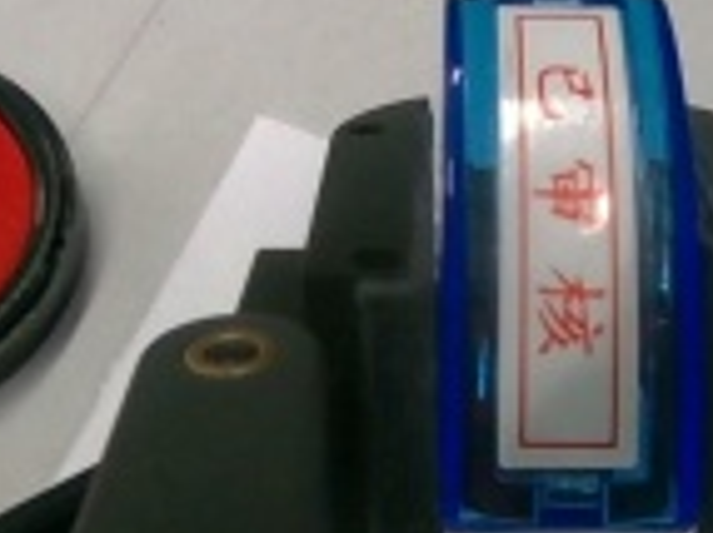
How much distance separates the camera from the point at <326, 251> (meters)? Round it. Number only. 0.09
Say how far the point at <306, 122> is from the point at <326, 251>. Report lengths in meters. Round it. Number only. 0.13
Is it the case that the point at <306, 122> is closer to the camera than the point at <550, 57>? no
